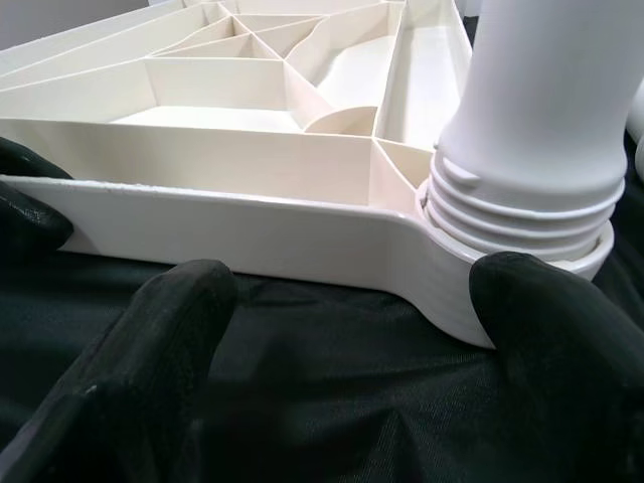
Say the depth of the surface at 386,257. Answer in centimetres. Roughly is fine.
13 cm from the camera.
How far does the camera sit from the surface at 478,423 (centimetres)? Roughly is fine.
Its depth is about 11 cm.
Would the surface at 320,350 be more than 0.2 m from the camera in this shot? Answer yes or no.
no
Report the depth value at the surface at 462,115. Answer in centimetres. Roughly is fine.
Depth: 9 cm.
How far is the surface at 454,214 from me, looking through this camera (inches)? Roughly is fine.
It's about 4 in away.
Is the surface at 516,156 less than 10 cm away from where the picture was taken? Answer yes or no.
yes
